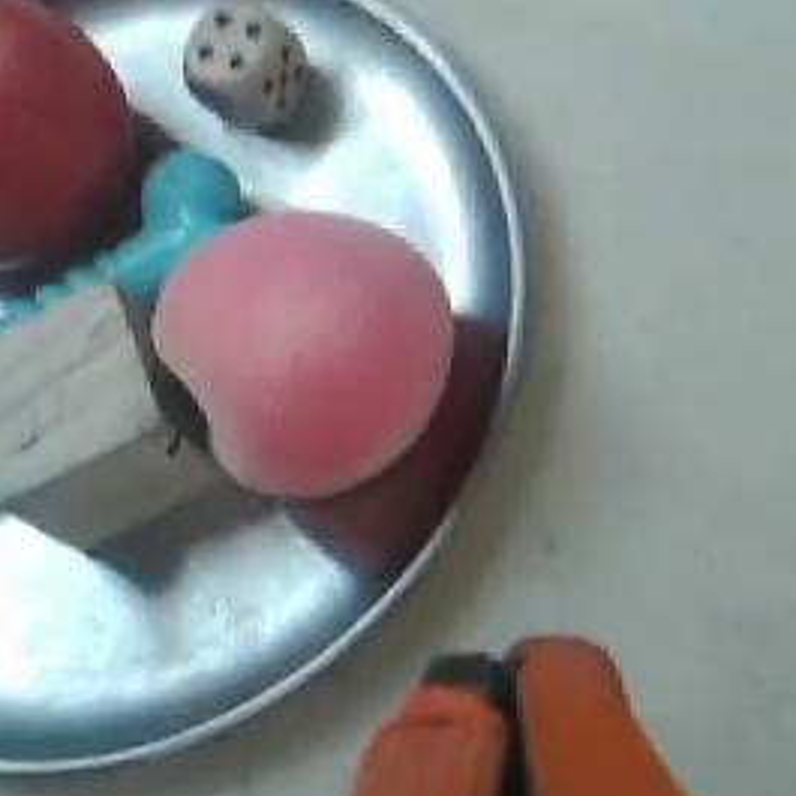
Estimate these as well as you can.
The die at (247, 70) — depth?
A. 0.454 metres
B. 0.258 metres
A. 0.454 metres
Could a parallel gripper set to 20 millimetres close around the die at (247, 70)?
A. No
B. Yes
A. No
